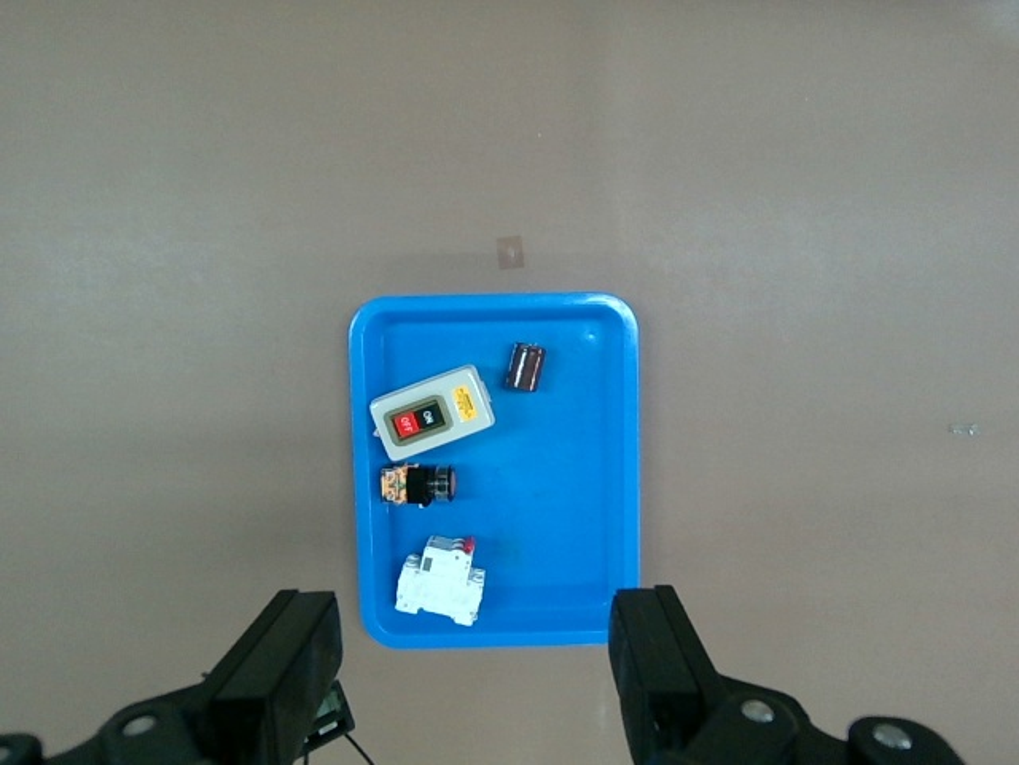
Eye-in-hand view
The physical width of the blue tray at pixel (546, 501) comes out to 0.263 m.
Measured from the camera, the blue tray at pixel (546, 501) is 0.603 m away.
